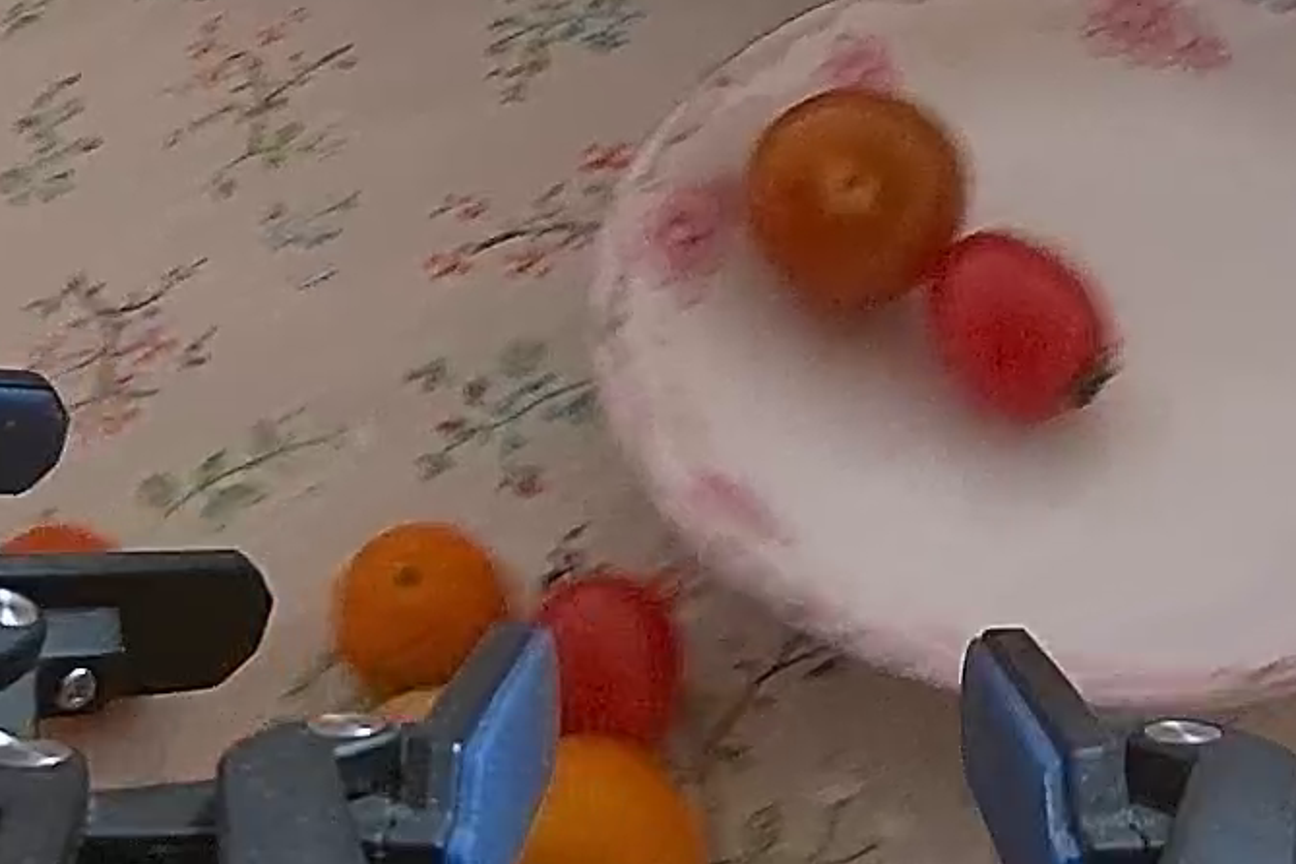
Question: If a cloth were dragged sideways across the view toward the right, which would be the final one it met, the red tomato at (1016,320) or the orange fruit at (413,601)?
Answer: the red tomato

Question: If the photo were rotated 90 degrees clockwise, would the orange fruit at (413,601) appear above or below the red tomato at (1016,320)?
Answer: above

